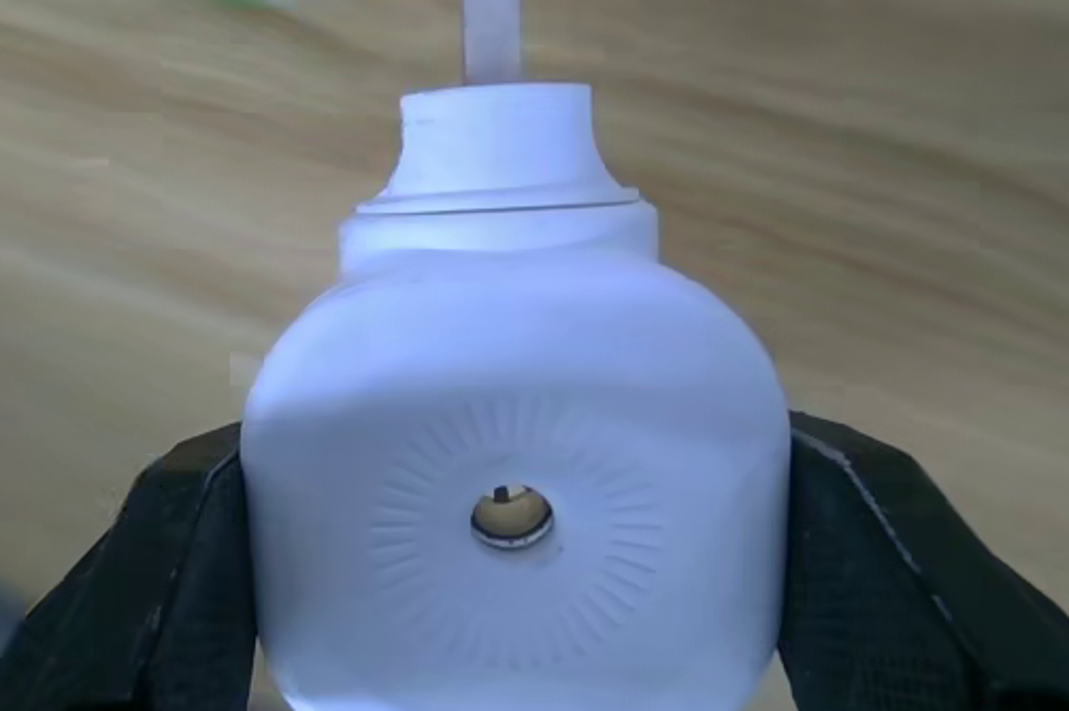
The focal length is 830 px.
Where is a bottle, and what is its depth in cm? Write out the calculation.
Pixel: (516, 435)
Endpoints: (267, 357), (767, 357)
Size in pixels = 767 - 267 = 500 px
Physical size ~ 5.0 cm
Distance from the camera = focal length * physical size / size in pixels = 830 * 5.0 / 500 = 8.3 cm
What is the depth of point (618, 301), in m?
0.080
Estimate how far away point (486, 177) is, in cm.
8.6
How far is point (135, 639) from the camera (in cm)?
6.1
